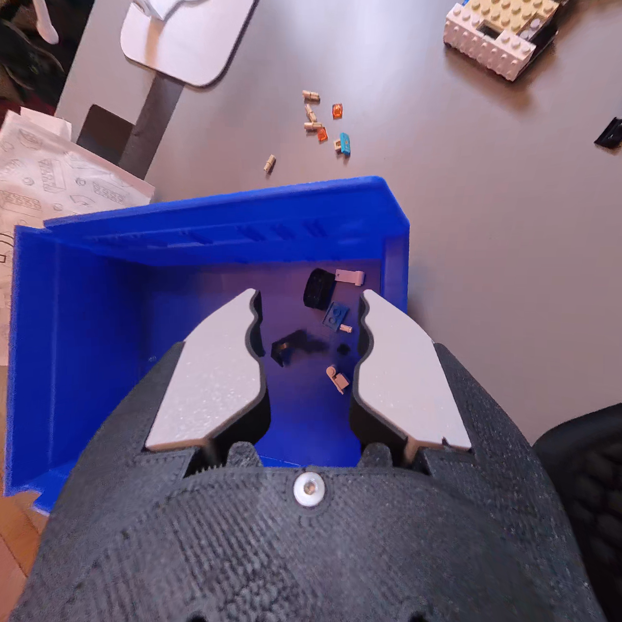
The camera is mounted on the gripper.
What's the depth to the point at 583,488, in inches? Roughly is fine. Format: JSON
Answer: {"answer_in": 6}
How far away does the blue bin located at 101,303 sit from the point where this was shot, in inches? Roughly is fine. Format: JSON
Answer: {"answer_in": 10}
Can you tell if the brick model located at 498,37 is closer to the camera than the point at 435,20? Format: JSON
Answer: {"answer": true}
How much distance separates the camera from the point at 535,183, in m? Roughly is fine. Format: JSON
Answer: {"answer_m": 0.18}
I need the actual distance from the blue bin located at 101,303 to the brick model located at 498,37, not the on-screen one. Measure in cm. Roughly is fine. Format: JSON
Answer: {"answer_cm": 39}
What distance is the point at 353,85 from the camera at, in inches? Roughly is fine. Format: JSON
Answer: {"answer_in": 9}
